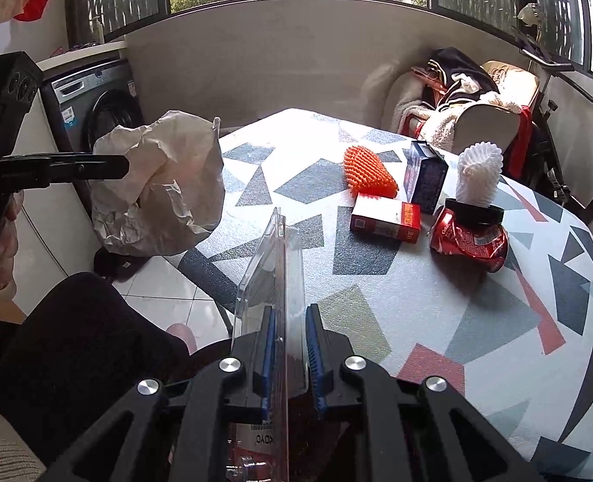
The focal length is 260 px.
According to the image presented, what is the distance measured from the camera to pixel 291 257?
0.142 m

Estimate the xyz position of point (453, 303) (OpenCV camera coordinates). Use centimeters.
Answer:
(16.6, 6.5, 23.9)

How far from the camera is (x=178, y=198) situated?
16.4 cm

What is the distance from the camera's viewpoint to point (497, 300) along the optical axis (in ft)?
0.770

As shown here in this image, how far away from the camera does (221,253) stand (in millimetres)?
306

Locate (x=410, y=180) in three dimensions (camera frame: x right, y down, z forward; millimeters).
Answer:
(170, -91, 360)

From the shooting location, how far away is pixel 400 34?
36.40 inches

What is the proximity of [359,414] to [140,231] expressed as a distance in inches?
7.12

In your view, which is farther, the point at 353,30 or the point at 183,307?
the point at 353,30

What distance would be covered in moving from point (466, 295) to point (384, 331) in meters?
0.112

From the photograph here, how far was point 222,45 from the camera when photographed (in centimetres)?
98.8

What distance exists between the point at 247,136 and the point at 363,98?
89.6cm

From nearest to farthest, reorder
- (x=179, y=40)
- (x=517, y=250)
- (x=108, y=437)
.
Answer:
(x=108, y=437)
(x=517, y=250)
(x=179, y=40)

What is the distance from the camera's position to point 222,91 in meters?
1.158

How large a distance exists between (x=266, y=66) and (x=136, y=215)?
1231mm

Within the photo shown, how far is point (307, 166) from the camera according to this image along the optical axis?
0.465 meters

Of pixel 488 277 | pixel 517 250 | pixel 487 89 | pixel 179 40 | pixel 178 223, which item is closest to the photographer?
pixel 178 223

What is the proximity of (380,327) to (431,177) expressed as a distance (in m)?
0.216

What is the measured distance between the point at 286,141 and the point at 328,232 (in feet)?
1.049

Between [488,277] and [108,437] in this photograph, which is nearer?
[108,437]

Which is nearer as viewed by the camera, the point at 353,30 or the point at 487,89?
the point at 487,89

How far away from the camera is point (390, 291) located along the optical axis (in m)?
0.257

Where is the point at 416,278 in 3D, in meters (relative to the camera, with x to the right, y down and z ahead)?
(0.132, 0.040, 0.267)
